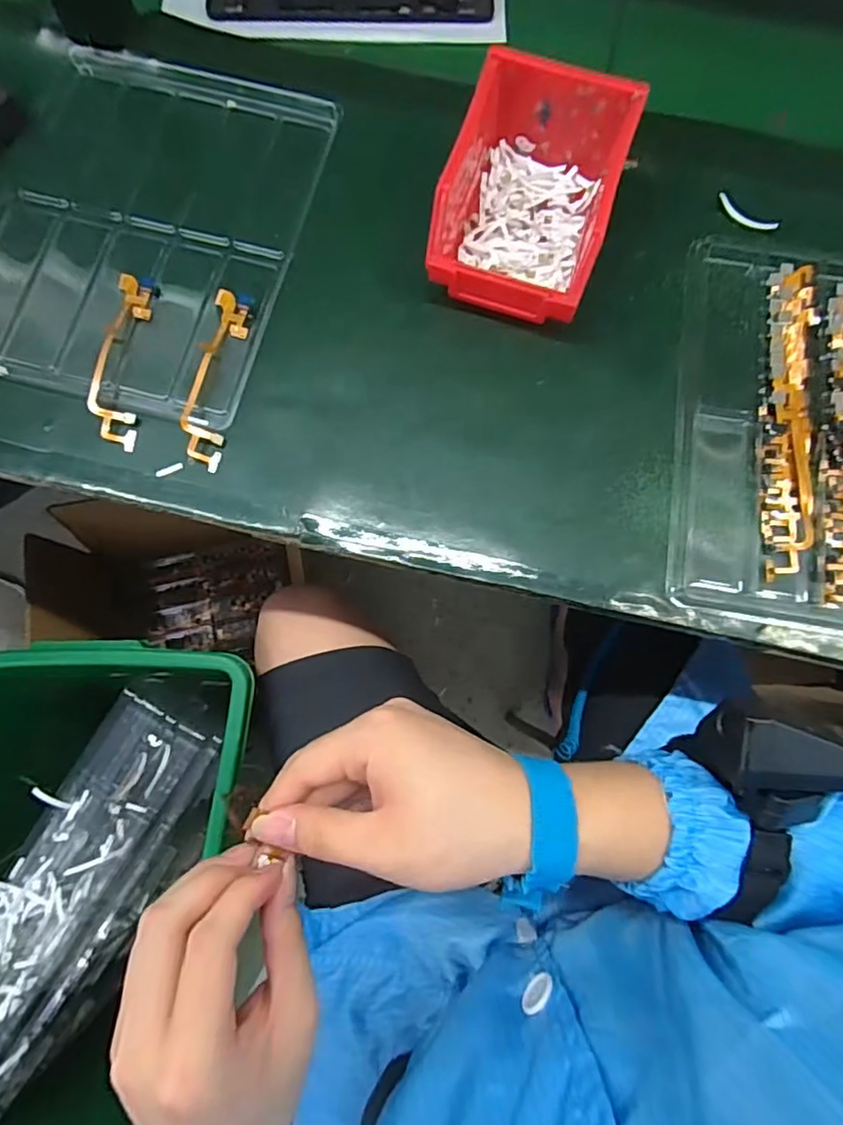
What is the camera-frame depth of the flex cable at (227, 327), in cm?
39.5
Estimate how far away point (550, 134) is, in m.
0.358
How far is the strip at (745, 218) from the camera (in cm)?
43.2
